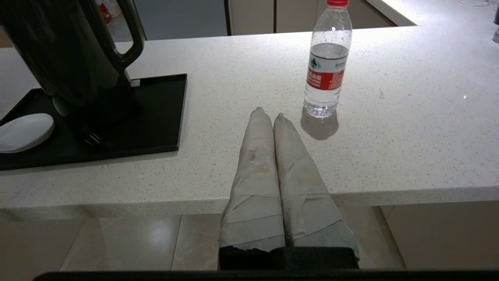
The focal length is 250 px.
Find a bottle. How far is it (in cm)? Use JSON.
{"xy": [327, 66], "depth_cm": 39.6}
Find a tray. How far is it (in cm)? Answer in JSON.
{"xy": [163, 113], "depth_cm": 49.2}
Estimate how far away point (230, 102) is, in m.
0.512
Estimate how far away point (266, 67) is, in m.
0.606
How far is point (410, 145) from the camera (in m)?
0.402
